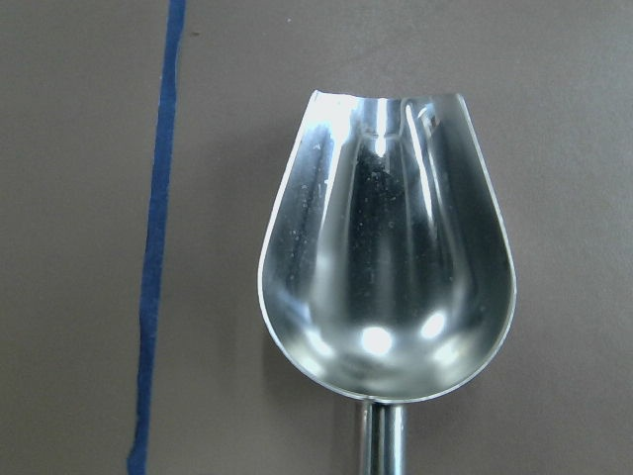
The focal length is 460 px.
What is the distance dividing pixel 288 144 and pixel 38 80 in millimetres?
149

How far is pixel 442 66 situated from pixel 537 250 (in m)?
0.107

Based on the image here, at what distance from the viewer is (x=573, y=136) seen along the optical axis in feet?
0.753

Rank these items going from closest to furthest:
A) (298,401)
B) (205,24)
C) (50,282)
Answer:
(298,401), (50,282), (205,24)

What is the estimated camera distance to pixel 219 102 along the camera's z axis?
0.808 feet

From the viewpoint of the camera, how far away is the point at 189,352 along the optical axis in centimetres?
21.9

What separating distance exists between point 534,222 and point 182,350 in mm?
181

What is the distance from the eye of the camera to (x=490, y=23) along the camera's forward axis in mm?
245

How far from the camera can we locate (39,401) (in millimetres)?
220

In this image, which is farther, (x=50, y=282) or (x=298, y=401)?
(x=50, y=282)

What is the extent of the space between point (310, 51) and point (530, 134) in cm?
12.3

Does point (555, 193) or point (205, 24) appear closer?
point (555, 193)

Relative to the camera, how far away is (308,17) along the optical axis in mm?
253

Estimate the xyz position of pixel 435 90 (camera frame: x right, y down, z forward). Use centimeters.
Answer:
(6.2, -7.6, 23.9)

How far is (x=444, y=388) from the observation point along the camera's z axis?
0.170 metres

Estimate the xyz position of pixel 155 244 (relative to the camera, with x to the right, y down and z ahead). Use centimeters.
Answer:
(-8.2, 0.5, 23.2)

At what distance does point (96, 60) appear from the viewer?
0.257 metres

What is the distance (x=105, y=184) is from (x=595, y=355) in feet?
0.834

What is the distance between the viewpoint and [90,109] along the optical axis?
25.1 cm

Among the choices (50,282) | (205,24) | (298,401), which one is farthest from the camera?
(205,24)

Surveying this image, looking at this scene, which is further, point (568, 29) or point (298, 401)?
point (568, 29)

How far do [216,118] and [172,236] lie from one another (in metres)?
0.067

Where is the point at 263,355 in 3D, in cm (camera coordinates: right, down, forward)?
(-2.6, 5.7, 21.6)
